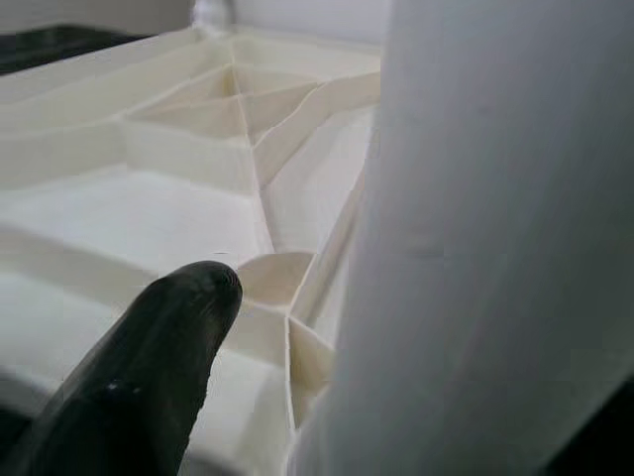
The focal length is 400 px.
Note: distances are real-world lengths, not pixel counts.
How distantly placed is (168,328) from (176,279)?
1.7 cm

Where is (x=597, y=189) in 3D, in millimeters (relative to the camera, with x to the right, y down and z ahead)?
(62, -9, 89)

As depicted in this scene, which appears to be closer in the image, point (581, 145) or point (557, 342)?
point (557, 342)

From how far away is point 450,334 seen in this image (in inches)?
3.21

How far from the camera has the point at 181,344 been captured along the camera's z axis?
6.8 centimetres

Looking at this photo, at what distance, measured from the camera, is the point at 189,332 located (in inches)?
2.82

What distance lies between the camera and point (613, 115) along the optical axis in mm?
99

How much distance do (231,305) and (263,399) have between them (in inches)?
1.98

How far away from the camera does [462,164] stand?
0.118m

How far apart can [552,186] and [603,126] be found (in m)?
0.021

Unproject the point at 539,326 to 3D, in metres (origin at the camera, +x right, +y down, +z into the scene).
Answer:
(0.040, 0.017, 0.073)

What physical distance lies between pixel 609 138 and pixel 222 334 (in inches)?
4.02

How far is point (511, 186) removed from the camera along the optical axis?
104 millimetres

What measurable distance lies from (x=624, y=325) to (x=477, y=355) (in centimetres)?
2.3

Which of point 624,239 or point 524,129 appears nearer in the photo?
point 624,239

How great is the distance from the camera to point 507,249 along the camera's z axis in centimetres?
9.1

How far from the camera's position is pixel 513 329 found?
75 millimetres

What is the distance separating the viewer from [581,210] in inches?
3.44

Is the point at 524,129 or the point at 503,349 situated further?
the point at 524,129

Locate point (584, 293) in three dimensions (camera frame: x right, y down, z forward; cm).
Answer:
(4.9, 1.1, 7.3)

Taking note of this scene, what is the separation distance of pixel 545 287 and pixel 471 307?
0.048ft
